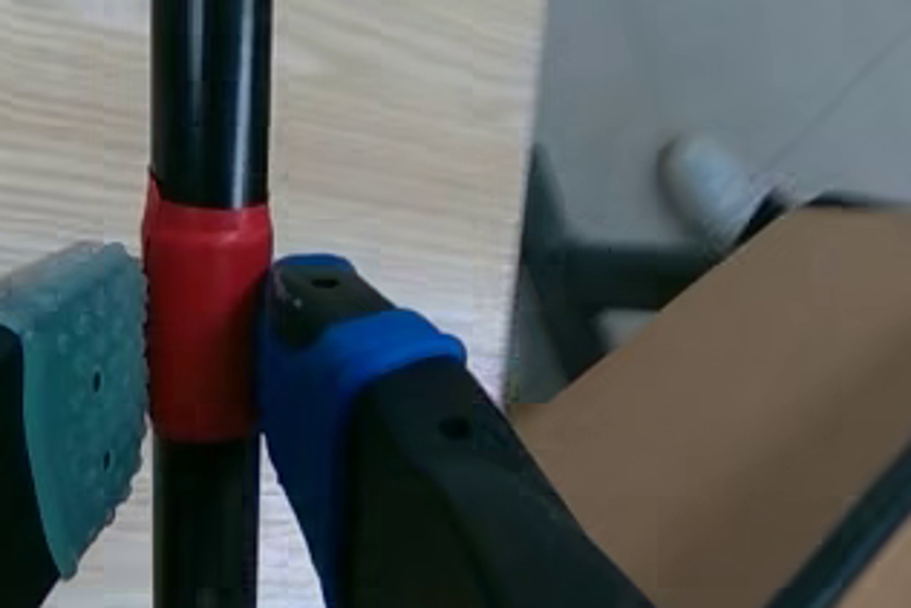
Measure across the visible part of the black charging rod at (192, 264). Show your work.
Real size ≈ 1.2 cm
Edges: (145, 264), (266, 265)
Size in pixels = sqrt((266 - 145)^2 + (265 - 264)^2) = 121 px
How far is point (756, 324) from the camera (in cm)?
81.8
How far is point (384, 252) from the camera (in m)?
0.381
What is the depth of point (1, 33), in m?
0.311
